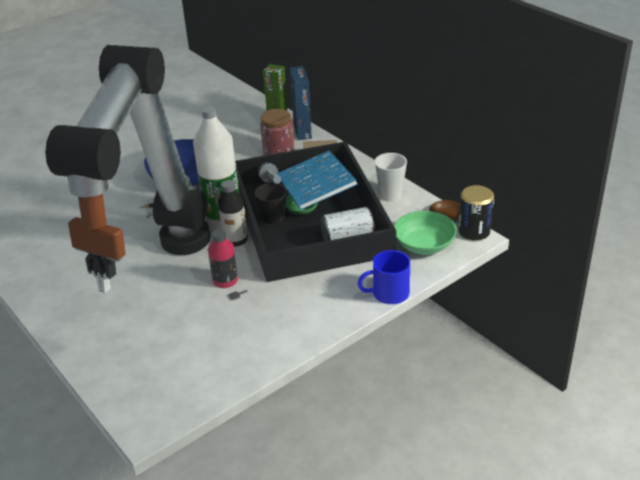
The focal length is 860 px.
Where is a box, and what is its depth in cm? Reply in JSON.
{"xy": [300, 103], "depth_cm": 230.9}
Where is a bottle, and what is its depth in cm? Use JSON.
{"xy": [214, 162], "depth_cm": 193.0}
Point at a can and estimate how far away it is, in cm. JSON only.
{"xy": [475, 213], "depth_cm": 193.6}
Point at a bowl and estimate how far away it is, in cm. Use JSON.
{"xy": [446, 208], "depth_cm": 208.7}
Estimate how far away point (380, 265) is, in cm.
185.2
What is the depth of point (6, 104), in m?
2.619
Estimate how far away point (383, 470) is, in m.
2.390
